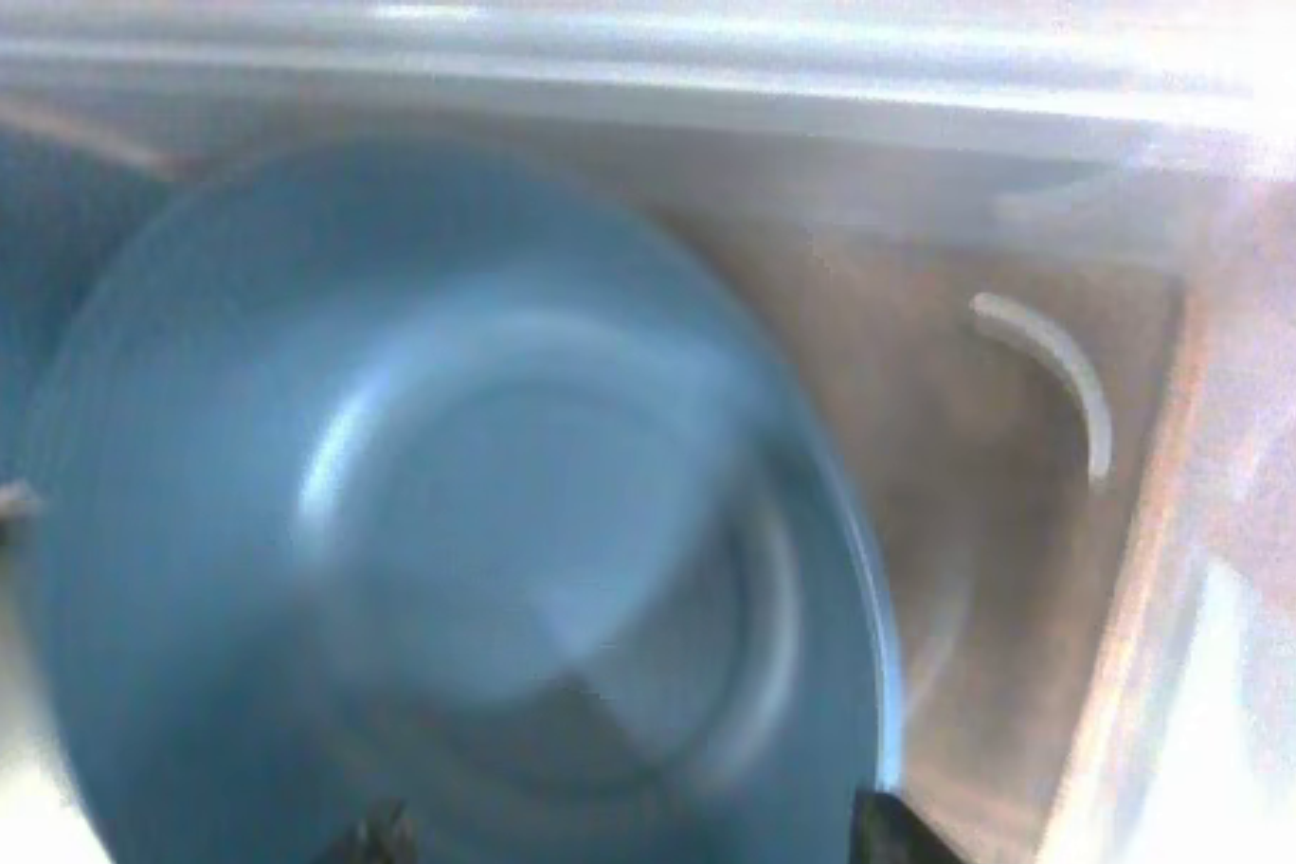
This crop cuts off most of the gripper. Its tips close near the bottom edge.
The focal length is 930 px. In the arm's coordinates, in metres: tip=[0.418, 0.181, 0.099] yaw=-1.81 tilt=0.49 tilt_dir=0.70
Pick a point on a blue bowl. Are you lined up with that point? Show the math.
Blue bowl: pixel (450, 552)
Going straight down, the gripper lands at: (806, 619)
Offset right in the image ≈ -0.082 m
Offset up in the image ≈ 0.007 m
Image right, in the arm's axes = (cos(yaw), sin(yaw)) = (cos(-1.81), sin(-1.81)) = (-0.237, -0.972)
Image up, in the arm's axes = (-sin(yaw), cos(yaw)) = (0.972, -0.237)
Move = offset right × image right + offset up × image up = -0.082 × (-0.237, -0.972) + 0.007 × (0.972, -0.237) = (0.026, 0.078) m
New position = tip + move = (0.418, 0.181) + (0.026, 0.078) = (0.444, 0.259) m
Length of the move = √(0.026² + 0.078²) = 0.082 m
Lined up (within 0.02 m)? 0.082 ≥ 0.02, so no
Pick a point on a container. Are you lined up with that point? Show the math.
Container: pixel (1215, 186)
Going straight down, the gripper lands at: (806, 619)
Offset right in the image ≈ 0.064 m
Offset up in the image ≈ 0.079 m
Image right, in the arm's axes = (cos(yaw), sin(yaw)) = (cos(-1.81), sin(-1.81)) = (-0.237, -0.972)
Image up, in the arm's axes = (-sin(yaw), cos(yaw)) = (0.972, -0.237)
Move = offset right × image right + offset up × image up = 0.064 × (-0.237, -0.972) + 0.079 × (0.972, -0.237) = (0.062, -0.081) m
New position = tip + move = (0.418, 0.181) + (0.062, -0.081) = (0.480, 0.100) m
Length of the move = √(0.062² + (-0.081)²) = 0.102 m
Lined up (within 0.02 m)? 0.102 ≥ 0.02, so no
